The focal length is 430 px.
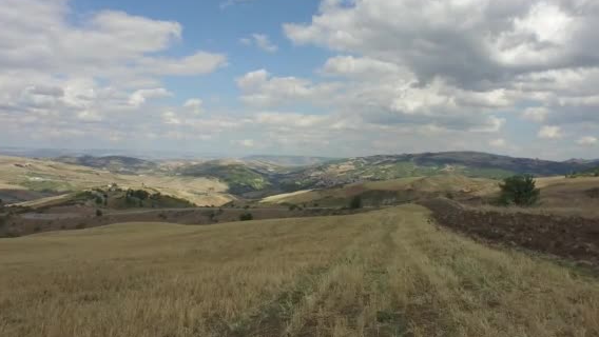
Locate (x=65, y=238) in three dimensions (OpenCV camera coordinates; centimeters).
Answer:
(-3279, 987, 6017)

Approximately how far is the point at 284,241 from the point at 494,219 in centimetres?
2331

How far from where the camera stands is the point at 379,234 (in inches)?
1376

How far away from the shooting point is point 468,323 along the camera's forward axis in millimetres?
9434

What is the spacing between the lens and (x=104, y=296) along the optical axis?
51.1 feet

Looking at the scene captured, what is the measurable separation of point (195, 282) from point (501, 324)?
10.7m

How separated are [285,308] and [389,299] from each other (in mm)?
2993

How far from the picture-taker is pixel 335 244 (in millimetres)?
29148

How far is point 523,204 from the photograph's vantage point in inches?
3151

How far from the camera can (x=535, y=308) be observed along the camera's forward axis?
420 inches

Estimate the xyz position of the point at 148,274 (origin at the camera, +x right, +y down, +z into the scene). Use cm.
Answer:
(-730, 512, 2071)

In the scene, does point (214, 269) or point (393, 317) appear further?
point (214, 269)

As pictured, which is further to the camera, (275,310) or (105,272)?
(105,272)

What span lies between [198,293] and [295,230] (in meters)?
32.9

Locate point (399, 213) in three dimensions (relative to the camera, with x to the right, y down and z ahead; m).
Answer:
(14.82, 6.70, 64.34)

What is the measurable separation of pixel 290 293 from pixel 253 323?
132 inches

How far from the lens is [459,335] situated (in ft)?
29.1

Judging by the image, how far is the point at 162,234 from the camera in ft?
190

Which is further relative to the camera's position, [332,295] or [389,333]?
[332,295]

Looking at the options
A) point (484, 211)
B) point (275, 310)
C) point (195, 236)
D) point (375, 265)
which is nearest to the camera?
point (275, 310)

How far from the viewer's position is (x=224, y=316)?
11338 millimetres

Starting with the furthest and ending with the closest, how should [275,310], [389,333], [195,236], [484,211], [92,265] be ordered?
1. [484,211]
2. [195,236]
3. [92,265]
4. [275,310]
5. [389,333]

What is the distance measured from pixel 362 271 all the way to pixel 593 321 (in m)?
8.75
